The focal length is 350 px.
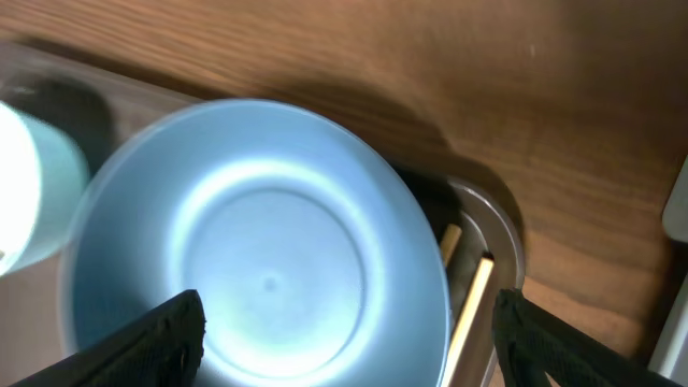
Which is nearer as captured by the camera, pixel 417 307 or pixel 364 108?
pixel 417 307

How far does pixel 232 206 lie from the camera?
0.215 metres

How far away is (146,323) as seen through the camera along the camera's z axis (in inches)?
2.86

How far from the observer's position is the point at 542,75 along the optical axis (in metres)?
0.191

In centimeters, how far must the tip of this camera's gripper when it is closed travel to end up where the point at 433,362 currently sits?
8.0

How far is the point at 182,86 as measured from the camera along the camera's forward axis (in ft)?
0.760

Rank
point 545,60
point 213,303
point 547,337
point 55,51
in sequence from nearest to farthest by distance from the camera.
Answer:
point 547,337 < point 545,60 < point 213,303 < point 55,51

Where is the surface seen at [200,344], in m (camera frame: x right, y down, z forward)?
(-0.039, 0.042, 0.096)

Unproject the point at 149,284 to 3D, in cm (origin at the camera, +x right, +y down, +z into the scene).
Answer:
(-11.9, 5.8, 21.7)

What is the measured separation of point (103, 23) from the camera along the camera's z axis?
24.4cm

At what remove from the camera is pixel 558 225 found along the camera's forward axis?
188 mm

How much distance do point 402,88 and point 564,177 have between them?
102mm

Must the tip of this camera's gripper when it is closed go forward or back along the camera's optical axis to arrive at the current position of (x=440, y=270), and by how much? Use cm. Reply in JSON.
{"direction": "forward", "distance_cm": 5.3}

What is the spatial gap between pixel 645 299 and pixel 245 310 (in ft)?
0.717

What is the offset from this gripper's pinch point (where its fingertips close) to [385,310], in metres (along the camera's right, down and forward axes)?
(0.025, 0.029, 0.095)

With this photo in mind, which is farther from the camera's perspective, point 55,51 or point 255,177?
point 55,51

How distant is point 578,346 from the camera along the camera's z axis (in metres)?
0.064

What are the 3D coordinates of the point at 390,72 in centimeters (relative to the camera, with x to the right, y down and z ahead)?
(3.0, -7.1, 20.6)

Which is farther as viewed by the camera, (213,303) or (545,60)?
(213,303)

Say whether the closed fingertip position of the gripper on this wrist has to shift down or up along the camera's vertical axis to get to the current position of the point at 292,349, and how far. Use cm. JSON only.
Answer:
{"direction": "down", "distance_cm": 5.9}

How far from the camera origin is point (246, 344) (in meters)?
0.212

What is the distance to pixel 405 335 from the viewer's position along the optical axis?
6.86 inches

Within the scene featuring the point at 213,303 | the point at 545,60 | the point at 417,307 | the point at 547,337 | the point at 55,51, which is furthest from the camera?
the point at 55,51

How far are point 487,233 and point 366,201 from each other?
0.070 metres

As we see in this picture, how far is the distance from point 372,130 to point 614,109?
129 millimetres

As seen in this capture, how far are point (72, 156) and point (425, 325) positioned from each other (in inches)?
9.44
